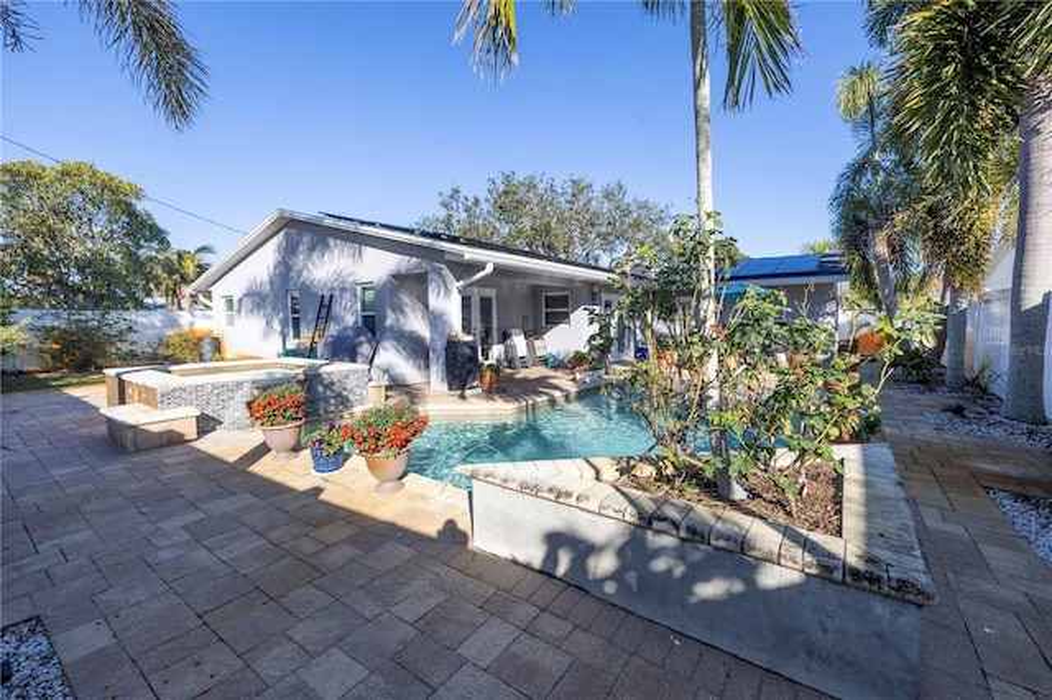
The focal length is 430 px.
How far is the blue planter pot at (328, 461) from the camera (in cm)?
442.6
